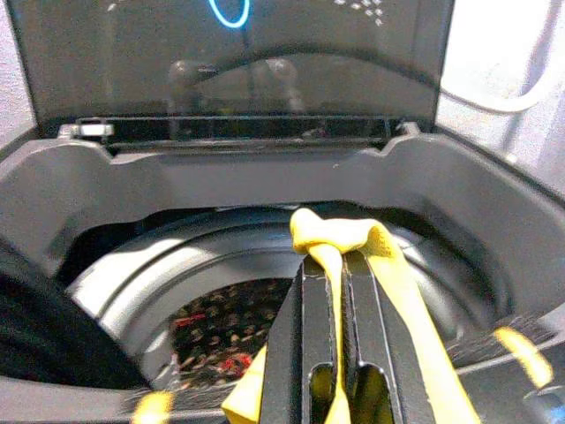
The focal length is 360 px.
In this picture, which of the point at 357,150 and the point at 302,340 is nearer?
the point at 302,340

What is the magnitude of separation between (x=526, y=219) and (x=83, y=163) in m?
0.39

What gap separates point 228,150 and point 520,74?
0.55 metres

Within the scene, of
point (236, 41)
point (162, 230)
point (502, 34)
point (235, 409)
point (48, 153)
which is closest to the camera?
point (235, 409)

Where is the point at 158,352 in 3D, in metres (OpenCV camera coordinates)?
(-0.164, 0.186, 0.471)

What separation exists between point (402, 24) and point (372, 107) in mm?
90

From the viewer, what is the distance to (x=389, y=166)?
411 millimetres

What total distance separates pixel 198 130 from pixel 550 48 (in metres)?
0.62

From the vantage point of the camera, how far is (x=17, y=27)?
1.020 feet

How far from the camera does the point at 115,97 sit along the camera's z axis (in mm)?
360

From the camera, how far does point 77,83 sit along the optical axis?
0.34 meters

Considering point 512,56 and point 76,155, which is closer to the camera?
point 76,155

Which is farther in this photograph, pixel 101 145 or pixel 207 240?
pixel 207 240

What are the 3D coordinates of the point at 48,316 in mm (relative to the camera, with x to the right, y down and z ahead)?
(-145, 65, 222)

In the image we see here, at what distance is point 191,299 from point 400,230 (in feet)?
0.96

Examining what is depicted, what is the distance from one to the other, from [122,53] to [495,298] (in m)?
0.42

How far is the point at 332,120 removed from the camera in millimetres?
399

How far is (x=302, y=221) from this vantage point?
10.4 cm

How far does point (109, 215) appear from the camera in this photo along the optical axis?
0.37 m

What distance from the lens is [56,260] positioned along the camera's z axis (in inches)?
12.14

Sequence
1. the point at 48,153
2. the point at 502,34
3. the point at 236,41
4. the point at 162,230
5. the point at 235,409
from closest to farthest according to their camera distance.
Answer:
the point at 235,409 < the point at 48,153 < the point at 236,41 < the point at 162,230 < the point at 502,34

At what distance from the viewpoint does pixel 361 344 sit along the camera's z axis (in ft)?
0.23

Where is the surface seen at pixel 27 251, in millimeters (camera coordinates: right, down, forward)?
(-191, 30, 269)
